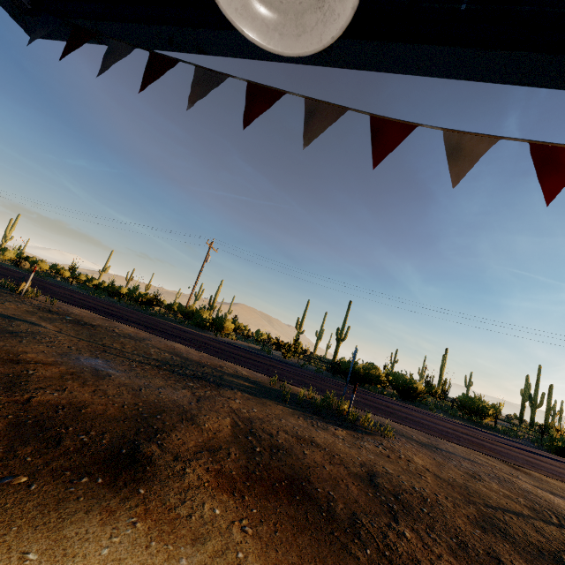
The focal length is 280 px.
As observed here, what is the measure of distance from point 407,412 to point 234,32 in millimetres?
13659

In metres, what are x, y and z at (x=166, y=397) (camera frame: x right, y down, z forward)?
(-1.94, 1.92, 4.72)

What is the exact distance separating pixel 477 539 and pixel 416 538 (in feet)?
3.37

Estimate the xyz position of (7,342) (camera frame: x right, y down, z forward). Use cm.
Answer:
(-487, 106, 500)

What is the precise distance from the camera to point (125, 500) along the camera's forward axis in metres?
2.22

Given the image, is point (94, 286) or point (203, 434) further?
point (94, 286)

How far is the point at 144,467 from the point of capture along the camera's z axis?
2.68 m

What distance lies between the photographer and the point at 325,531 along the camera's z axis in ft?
8.71

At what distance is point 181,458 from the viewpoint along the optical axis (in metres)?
3.04

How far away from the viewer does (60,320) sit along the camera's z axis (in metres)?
8.38

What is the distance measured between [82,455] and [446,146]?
3.94m

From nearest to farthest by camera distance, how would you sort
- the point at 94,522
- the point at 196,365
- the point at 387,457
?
the point at 94,522
the point at 387,457
the point at 196,365

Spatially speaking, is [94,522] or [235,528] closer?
[94,522]

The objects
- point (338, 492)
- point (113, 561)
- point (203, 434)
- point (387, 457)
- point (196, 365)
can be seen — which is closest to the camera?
point (113, 561)

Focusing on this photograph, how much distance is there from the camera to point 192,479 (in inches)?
106

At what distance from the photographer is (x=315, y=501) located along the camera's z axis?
3.10 m

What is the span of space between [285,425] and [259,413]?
22.9 inches

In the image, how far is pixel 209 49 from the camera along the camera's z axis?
266 centimetres

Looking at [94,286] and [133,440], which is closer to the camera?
[133,440]

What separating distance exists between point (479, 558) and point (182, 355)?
7809 mm

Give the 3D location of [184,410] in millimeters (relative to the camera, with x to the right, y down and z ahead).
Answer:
(-1535, 2007, 4445)

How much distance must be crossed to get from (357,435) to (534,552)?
2964mm

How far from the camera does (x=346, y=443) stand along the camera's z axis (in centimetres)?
539
